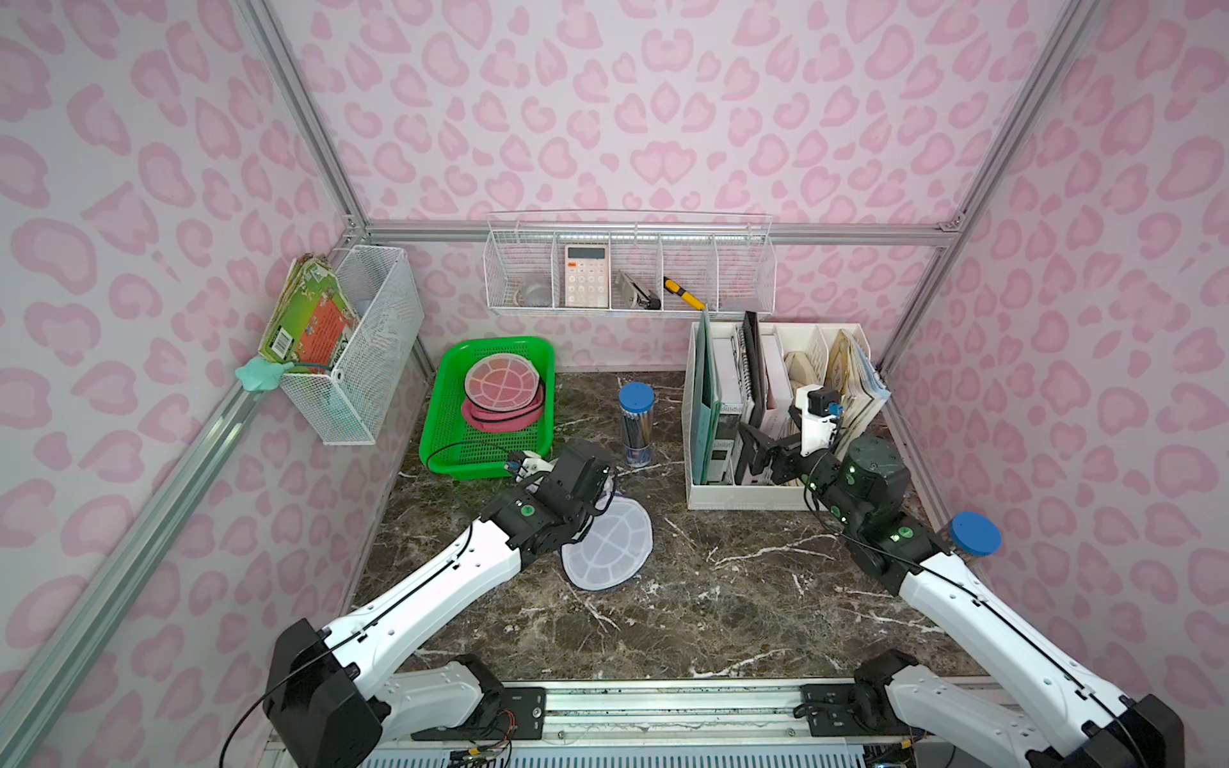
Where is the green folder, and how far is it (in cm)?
(706, 408), 74.8 cm
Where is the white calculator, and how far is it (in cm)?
(586, 268), 96.1 cm
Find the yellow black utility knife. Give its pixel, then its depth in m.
(668, 284), 1.006 m
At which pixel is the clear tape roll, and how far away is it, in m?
(538, 294), 0.951 m
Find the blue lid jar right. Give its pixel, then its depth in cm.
(971, 532), 72.8 cm
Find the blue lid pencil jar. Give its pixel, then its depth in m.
(635, 400), 0.902 m
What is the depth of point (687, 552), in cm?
92.0
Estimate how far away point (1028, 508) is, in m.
0.84
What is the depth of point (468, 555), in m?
0.49
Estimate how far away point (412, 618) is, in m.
0.44
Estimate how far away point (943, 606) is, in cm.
49.5
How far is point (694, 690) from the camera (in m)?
0.78
